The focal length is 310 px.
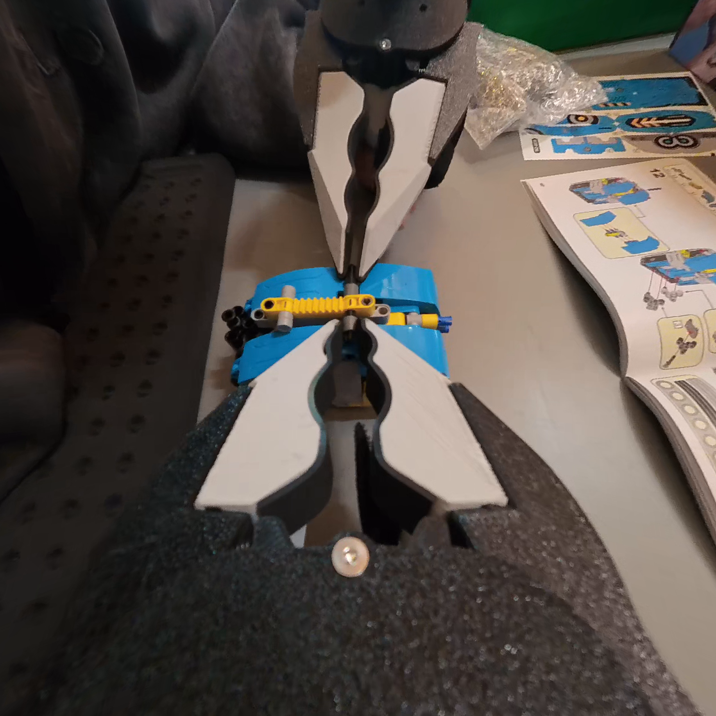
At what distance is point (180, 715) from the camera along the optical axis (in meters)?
0.037

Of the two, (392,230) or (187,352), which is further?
(187,352)

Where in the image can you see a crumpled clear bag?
(518, 82)

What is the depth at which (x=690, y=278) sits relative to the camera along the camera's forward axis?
19.4 centimetres

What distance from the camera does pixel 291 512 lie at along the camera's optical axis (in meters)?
0.070

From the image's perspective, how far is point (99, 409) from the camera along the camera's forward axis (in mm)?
185

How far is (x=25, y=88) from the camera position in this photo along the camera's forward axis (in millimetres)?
177

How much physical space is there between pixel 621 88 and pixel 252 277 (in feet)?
1.326

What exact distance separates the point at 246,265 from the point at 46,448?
0.171 meters

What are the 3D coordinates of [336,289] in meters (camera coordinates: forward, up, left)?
(0.164, 0.036, 0.011)

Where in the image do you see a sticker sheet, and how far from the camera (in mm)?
(630,117), 292 mm

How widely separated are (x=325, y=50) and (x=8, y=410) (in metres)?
0.258

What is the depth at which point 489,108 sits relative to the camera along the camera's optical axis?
10.55 inches

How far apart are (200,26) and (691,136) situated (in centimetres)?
43.0

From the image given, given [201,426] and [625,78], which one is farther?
[625,78]

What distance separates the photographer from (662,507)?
161mm

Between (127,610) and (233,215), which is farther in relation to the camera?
(233,215)

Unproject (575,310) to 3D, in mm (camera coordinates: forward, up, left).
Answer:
(212, 32, -145)

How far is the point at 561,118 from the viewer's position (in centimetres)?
27.1
